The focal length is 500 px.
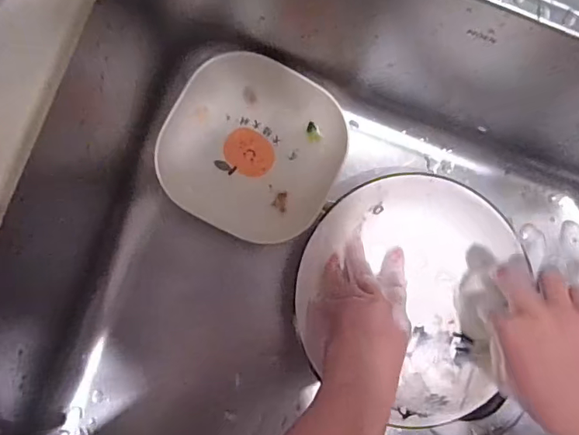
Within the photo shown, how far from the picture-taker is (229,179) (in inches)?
16.65

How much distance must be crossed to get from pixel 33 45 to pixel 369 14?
318mm

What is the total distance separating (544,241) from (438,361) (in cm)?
15.2

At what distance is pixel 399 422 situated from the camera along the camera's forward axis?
15.75 inches

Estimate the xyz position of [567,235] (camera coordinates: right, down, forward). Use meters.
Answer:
(0.256, 0.017, 0.460)

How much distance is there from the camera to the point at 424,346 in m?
0.430

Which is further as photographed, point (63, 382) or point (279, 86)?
point (279, 86)

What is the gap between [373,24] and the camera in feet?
1.510

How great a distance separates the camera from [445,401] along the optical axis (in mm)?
416

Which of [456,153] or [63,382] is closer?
[63,382]

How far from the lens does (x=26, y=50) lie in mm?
221

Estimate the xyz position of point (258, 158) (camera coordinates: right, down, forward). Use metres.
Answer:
(-0.026, -0.051, 0.429)

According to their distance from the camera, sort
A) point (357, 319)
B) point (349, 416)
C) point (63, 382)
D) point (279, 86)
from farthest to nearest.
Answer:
point (279, 86), point (63, 382), point (357, 319), point (349, 416)

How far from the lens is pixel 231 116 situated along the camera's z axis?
428 millimetres

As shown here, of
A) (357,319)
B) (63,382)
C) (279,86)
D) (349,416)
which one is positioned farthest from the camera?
(279,86)

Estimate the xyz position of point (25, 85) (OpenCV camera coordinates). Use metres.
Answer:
(-0.118, -0.059, 0.223)

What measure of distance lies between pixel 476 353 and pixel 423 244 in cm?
10.4

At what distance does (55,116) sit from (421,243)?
31.4cm

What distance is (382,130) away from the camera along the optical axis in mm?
445

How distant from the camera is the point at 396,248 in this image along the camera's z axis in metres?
0.433

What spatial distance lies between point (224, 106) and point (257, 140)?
40mm

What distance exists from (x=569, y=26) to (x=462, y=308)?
0.239 metres

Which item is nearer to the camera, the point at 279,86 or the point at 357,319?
the point at 357,319
